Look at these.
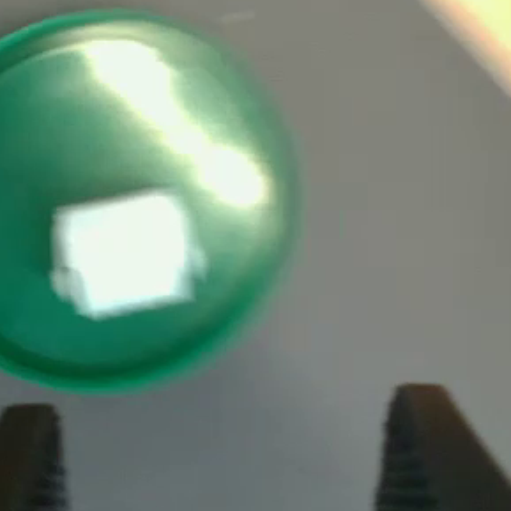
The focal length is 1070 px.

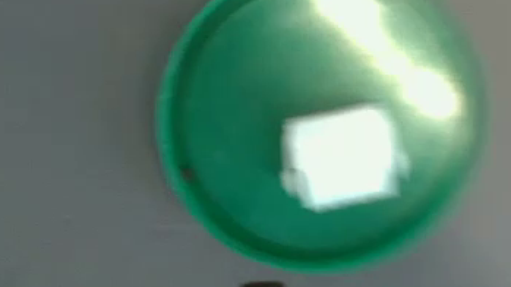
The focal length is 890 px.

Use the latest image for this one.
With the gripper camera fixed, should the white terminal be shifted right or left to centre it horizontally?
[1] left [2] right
[1]
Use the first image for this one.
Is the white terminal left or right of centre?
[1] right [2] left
[2]
